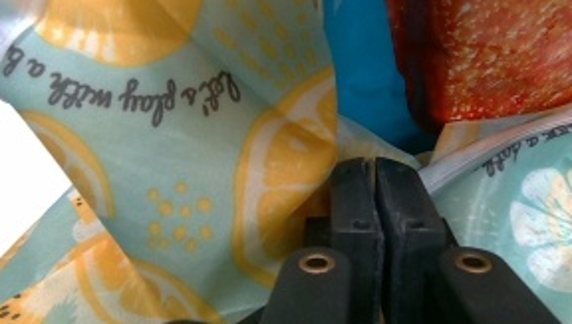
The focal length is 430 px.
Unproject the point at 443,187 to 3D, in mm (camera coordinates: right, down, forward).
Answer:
(37, 6, 97)

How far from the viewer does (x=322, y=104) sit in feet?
0.276

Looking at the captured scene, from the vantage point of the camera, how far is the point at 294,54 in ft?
0.297

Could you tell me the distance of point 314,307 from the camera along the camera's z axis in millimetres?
60

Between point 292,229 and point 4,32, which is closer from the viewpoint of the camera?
point 4,32

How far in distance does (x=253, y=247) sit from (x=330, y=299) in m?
0.029

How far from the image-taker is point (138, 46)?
0.069 m

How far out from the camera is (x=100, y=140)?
2.88 inches

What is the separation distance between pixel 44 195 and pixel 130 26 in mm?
106

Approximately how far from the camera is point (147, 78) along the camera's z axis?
7.1 cm

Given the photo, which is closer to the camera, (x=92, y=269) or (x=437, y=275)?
(x=437, y=275)

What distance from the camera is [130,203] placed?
7.8cm

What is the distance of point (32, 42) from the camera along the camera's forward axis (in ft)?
0.221

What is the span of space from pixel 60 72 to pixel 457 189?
0.082 meters

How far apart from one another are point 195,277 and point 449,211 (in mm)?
58

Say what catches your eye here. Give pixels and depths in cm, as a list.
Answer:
- fruit-print bag (203, 132): 7.7 cm

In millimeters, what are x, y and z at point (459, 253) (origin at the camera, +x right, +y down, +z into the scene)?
(29, 15, 70)
